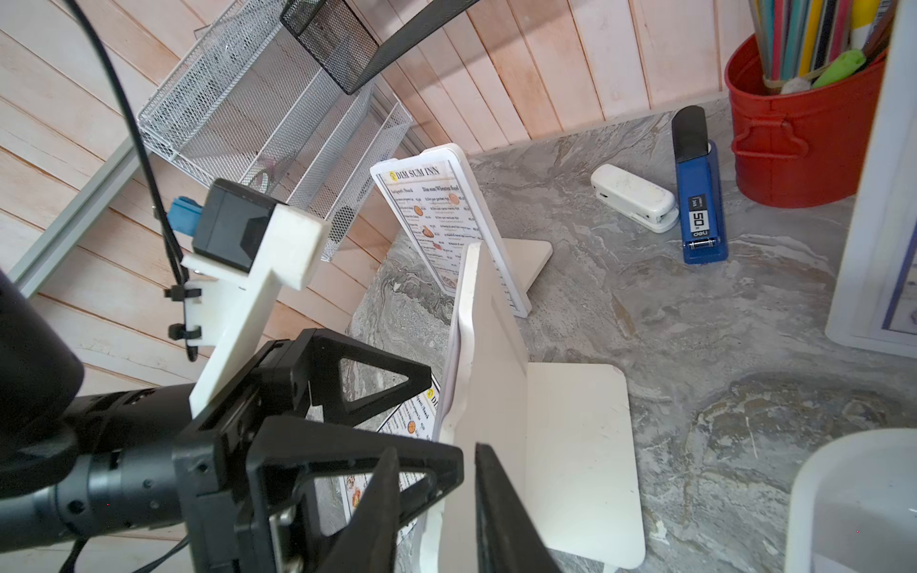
Which way should you move, and how far in each direction, so you point directly at the framed DIM SUM INN menu @ (x=428, y=185)? left 1.6 cm and up 1.9 cm
How much lateral travel brings the tool tip in line with the blue stapler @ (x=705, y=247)? right 24.7 cm
how far is the blue stapler in front of gripper along the direction its pointing 22.2 cm
Estimate the camera's range to the framed DIM SUM INN menu @ (x=428, y=185). 35.1 cm
